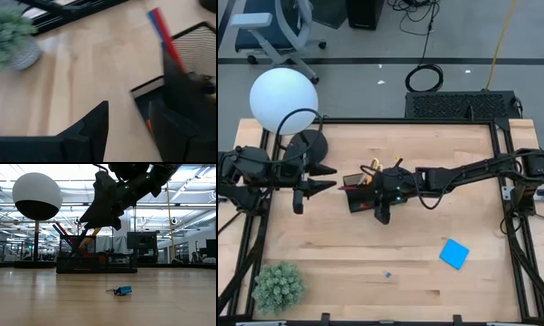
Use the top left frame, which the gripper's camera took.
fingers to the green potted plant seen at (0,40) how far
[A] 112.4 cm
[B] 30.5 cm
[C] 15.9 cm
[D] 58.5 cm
[B] 30.5 cm

